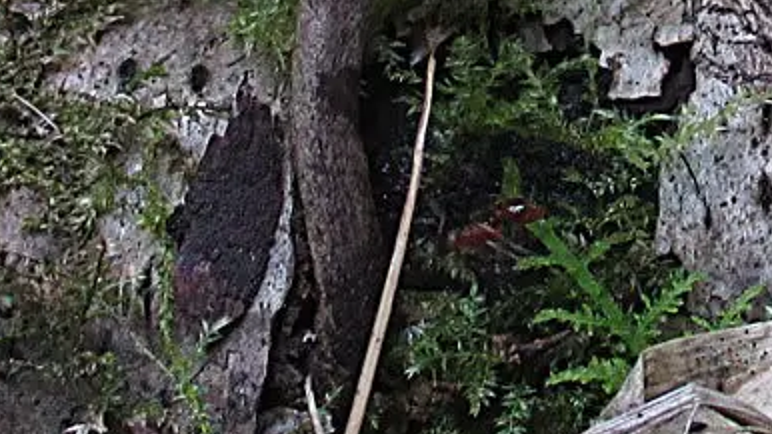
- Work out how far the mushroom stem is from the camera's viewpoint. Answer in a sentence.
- The distance from the camera to the mushroom stem is 133 mm.
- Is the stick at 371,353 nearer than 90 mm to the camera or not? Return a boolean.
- false
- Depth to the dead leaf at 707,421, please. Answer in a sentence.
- The distance from the camera to the dead leaf at 707,421 comes out to 122 mm.
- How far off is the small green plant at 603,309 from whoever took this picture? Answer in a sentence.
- The camera sees the small green plant at 603,309 at a depth of 129 mm.
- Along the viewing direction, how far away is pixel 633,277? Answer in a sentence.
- The depth at pixel 633,277 is 131 mm.
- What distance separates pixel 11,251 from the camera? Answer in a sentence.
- Seen from the camera, pixel 11,251 lies at a depth of 135 mm.
